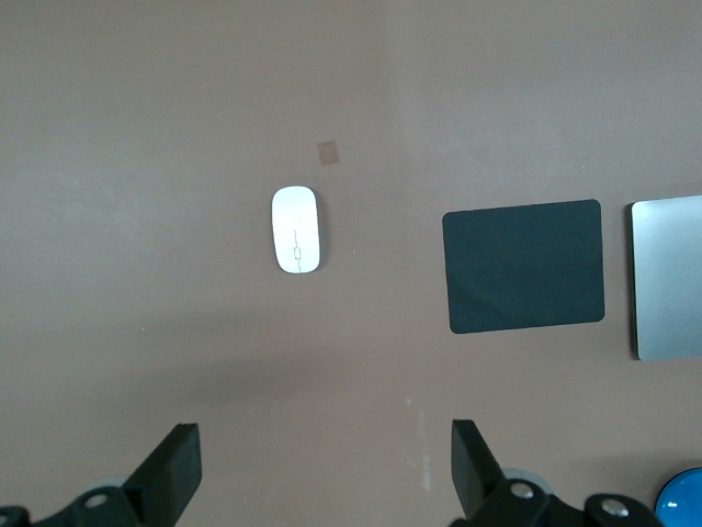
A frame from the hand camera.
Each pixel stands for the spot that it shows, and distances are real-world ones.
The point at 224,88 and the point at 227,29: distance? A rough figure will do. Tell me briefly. Just about 3 in.
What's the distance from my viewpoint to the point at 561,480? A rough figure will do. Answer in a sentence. It's 23 in away.
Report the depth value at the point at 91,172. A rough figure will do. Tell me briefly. Maybe 22 in.
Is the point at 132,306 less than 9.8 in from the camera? nope
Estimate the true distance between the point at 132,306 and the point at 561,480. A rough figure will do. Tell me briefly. Looks like 25 in.
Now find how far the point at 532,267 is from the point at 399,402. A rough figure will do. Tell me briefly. 10 in
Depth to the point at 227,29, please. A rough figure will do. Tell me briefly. Around 21 in.
